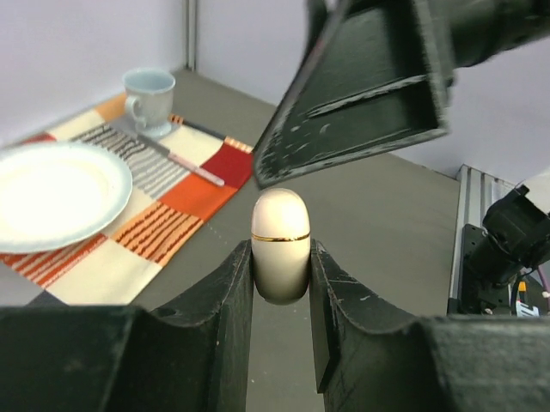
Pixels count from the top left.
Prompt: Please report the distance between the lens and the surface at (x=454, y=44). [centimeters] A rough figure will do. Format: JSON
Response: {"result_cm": 16}

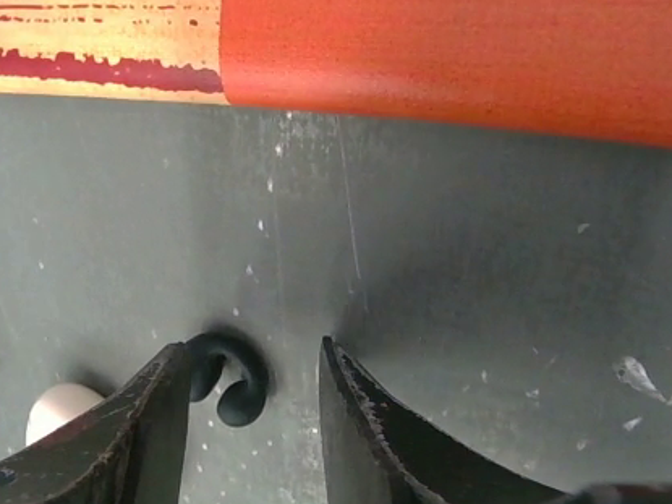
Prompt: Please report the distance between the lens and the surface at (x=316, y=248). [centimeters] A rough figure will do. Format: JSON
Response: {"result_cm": 14}

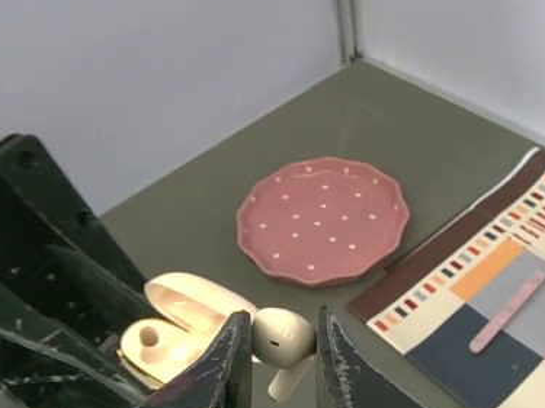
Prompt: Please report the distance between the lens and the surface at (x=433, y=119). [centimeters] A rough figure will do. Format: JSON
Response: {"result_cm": 78}

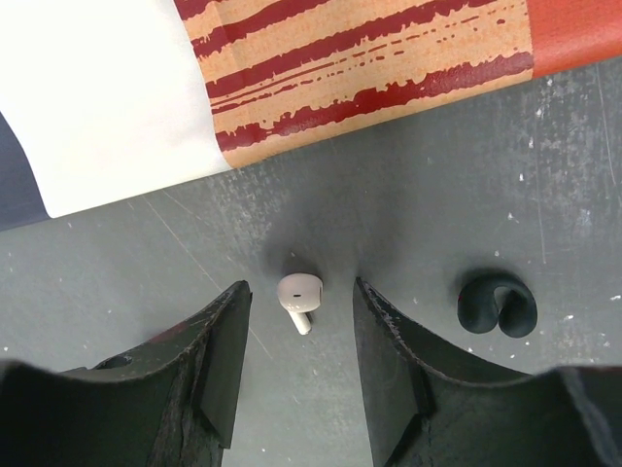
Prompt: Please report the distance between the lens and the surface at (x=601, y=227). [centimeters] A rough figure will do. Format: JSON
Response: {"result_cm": 12}

